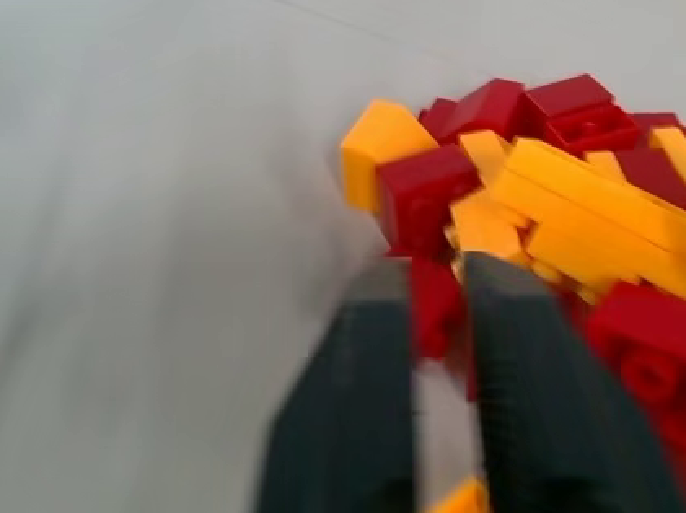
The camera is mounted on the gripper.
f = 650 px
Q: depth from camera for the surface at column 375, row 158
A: 19.4 cm.
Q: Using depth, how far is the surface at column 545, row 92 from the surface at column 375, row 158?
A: 6.6 cm.
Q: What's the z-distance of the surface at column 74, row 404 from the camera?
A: 17.7 cm.
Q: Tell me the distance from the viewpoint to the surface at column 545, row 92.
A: 21.0 cm.
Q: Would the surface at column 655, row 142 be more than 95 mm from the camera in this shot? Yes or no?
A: Yes.
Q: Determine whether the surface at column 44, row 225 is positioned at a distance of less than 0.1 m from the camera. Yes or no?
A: No.
